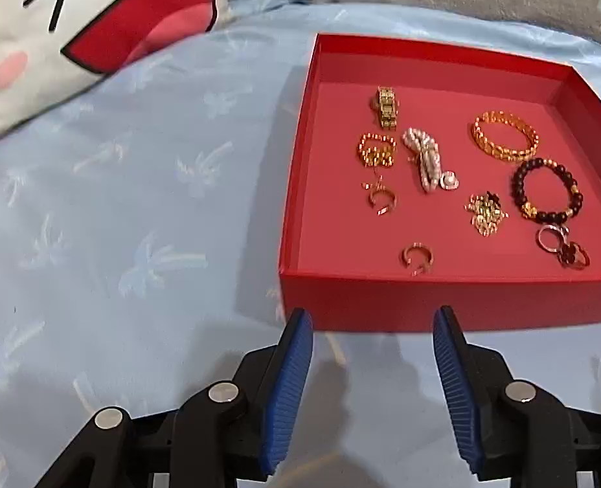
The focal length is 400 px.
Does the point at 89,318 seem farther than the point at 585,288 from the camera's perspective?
Yes

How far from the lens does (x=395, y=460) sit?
0.480 ft

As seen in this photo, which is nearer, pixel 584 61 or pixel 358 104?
pixel 358 104

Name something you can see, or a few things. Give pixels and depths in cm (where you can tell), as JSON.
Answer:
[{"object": "gold bangle", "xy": [505, 136]}, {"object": "red tray", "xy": [475, 298], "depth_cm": 15.5}, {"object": "gold pendant", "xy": [484, 211], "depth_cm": 23.2}, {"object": "dark bead bracelet", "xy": [547, 189]}]

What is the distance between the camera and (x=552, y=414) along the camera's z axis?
62 millimetres

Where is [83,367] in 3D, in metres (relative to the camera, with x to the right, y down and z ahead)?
(-0.111, 0.062, 0.172)

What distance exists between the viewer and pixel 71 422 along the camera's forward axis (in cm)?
15.4

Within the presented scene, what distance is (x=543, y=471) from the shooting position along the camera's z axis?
1.96 inches

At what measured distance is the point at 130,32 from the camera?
0.33 meters

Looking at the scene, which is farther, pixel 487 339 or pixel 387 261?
pixel 387 261

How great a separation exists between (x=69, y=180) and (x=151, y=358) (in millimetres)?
161

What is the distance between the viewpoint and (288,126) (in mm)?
294

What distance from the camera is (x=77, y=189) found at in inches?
9.94

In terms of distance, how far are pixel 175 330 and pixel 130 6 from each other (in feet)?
1.02

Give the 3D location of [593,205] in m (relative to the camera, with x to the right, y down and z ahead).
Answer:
(0.213, -0.025, 0.233)

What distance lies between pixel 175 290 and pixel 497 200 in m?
0.20

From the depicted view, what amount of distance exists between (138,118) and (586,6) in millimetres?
490

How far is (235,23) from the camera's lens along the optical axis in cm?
38.3
